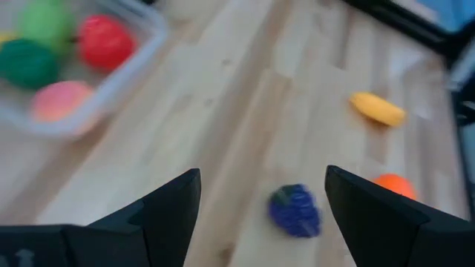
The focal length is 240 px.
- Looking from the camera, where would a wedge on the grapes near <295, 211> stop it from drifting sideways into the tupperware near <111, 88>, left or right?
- Left.
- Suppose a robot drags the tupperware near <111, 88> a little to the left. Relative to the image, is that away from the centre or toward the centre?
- Away from the centre.
